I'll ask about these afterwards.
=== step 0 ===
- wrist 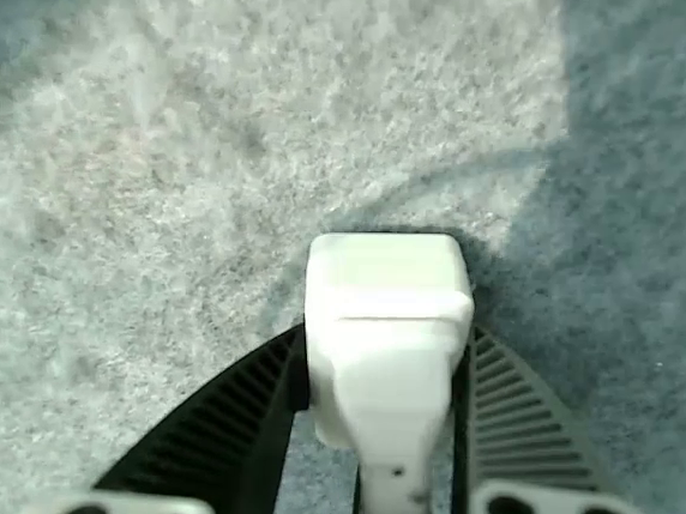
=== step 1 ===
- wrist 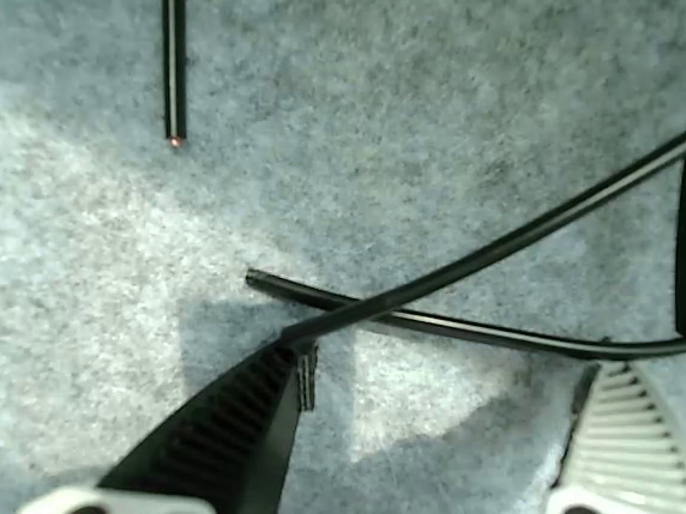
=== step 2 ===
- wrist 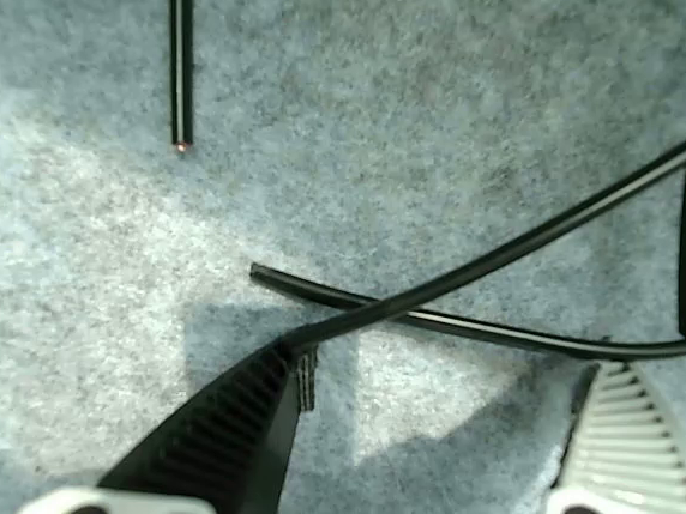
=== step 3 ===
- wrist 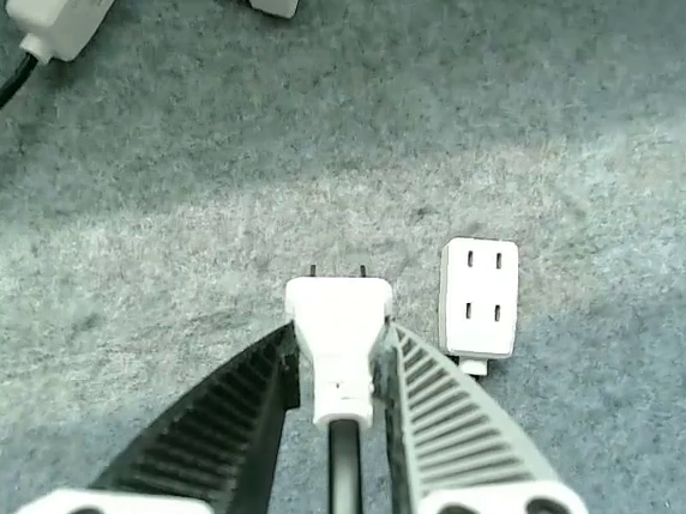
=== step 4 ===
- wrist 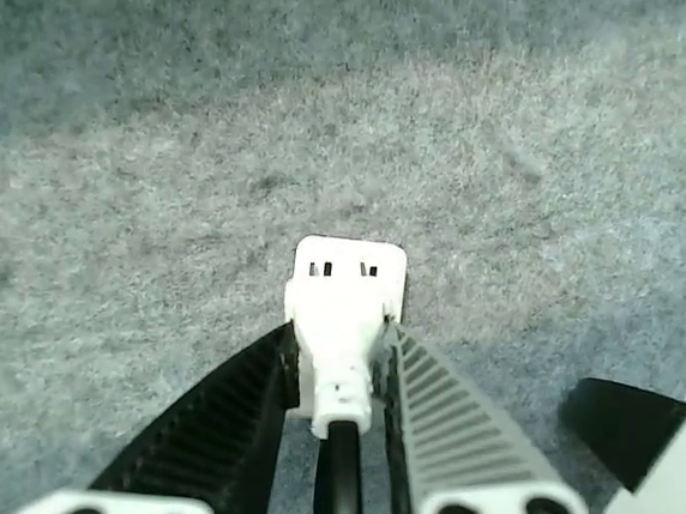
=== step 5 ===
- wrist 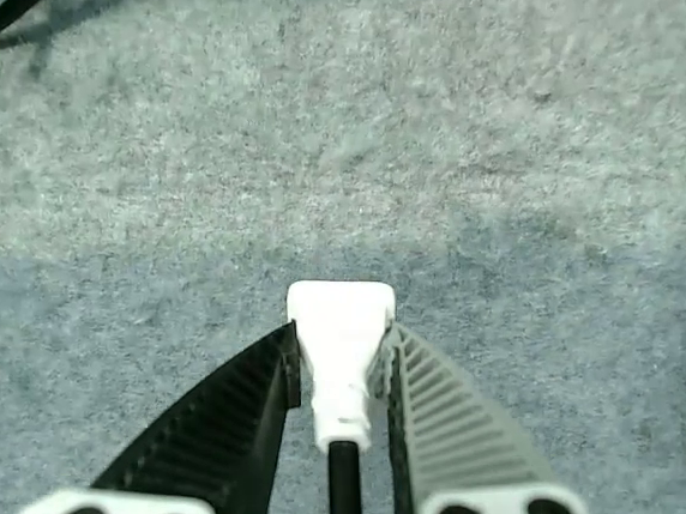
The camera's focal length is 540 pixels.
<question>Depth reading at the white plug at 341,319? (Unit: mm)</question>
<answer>132 millimetres</answer>
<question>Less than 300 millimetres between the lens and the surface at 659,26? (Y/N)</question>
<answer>Y</answer>
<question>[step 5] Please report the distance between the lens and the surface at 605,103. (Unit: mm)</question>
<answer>165 millimetres</answer>
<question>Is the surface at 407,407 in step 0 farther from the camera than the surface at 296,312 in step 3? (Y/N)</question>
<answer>N</answer>
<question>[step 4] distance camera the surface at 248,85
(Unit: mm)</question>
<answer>152 millimetres</answer>
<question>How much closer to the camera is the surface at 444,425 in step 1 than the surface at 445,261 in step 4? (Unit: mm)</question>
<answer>34 millimetres</answer>
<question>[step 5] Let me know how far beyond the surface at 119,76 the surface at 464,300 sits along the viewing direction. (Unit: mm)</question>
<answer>29 millimetres</answer>
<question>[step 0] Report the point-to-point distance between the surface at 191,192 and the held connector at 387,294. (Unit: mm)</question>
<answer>44 millimetres</answer>
